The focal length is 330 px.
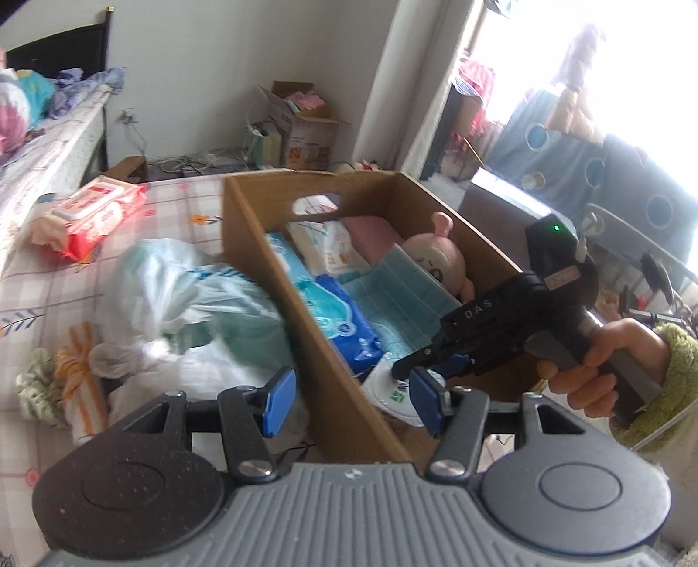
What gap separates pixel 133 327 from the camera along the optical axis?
197 mm

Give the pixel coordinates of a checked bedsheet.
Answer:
[39,288]

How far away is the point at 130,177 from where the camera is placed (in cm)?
116.3

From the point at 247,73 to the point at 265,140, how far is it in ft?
1.598

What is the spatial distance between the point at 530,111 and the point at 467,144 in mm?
636

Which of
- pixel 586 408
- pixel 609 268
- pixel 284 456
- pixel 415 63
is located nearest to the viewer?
pixel 586 408

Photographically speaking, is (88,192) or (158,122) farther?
(158,122)

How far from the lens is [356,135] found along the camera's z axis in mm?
1580

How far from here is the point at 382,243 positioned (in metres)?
0.481

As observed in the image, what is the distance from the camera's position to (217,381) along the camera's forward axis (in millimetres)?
193

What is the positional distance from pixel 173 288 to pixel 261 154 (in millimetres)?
1637

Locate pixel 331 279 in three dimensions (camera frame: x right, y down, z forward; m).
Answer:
(-0.025, -0.021, 0.374)

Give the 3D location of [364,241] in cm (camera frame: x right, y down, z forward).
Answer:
(1.8, -8.2, 47.3)

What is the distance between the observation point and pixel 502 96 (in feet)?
6.745

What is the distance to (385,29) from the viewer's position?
118.0 centimetres

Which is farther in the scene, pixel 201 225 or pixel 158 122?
pixel 158 122

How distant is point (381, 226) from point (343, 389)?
1.173 feet

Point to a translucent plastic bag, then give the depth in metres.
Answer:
[183, 301], 0.217 metres

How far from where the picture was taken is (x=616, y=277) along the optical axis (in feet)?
5.296
